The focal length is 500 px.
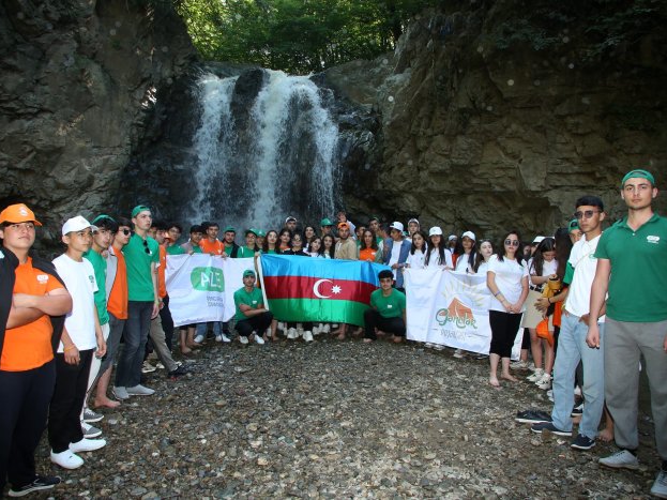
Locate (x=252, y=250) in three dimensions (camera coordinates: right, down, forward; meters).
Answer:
(-1.70, 0.00, 10.35)

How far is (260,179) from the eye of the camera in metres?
19.3

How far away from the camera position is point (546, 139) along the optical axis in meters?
15.1

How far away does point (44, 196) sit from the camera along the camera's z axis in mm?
17757

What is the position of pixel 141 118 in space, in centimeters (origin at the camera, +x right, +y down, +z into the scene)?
(-773, -531, 1994)

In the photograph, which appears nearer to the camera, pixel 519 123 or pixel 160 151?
pixel 519 123

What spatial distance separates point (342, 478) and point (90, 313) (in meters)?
2.63

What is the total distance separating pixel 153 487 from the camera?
12.9 ft

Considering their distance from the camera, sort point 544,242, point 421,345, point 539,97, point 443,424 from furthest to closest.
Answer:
point 539,97
point 421,345
point 544,242
point 443,424

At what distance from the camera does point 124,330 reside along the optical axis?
5.84m

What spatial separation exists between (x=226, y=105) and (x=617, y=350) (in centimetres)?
1887

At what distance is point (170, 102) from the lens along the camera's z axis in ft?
68.2

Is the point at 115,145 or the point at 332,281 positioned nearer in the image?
the point at 332,281

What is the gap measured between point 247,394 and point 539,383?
151 inches

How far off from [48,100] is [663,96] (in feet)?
63.3

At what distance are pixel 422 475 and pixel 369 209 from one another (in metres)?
15.5

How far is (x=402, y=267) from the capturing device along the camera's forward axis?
954 centimetres

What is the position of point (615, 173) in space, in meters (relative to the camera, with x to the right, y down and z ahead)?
(8.03, -2.17, 14.40)

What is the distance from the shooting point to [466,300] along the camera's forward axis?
8.42 meters

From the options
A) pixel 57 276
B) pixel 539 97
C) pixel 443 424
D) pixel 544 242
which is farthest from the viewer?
pixel 539 97

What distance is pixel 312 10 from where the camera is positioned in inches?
1081

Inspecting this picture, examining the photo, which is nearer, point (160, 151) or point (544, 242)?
point (544, 242)

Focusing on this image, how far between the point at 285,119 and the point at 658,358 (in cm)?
1773
